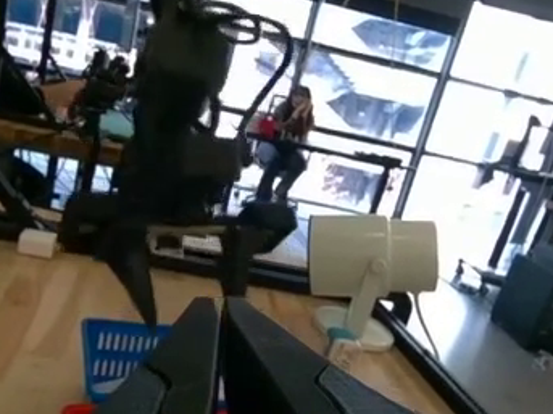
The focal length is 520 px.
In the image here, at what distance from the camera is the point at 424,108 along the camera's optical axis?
14.978ft

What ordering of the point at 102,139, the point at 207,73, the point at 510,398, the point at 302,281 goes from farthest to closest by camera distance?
the point at 510,398 → the point at 102,139 → the point at 302,281 → the point at 207,73

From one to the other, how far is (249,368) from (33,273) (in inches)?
23.96

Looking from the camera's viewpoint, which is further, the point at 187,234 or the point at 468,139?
the point at 468,139

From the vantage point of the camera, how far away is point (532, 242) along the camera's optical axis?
3.967 m

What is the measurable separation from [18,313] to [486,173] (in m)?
4.372

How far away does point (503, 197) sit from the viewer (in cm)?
415.9

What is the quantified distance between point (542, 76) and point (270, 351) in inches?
196.95

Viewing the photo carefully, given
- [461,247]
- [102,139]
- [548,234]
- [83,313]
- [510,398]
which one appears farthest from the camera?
[461,247]

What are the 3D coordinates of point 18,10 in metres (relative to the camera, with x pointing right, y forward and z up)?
(-1.681, 3.245, 1.296)

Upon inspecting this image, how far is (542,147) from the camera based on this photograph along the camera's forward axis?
4.069m

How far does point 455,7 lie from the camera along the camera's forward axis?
4.457m

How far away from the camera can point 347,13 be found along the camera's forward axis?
4.387 m

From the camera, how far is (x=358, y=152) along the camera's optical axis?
454.7 cm

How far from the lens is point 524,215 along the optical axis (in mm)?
4083

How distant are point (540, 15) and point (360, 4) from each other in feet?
4.445

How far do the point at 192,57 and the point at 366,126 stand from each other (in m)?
4.261

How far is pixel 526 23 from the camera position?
4493 millimetres

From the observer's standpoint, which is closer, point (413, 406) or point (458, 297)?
point (413, 406)

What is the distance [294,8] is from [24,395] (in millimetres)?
4324

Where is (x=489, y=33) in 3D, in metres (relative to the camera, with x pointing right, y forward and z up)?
(1.610, 4.500, 1.343)

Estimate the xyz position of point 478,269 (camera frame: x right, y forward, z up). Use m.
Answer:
(1.411, 4.058, -0.459)

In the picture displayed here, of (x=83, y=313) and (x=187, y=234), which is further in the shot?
(x=83, y=313)
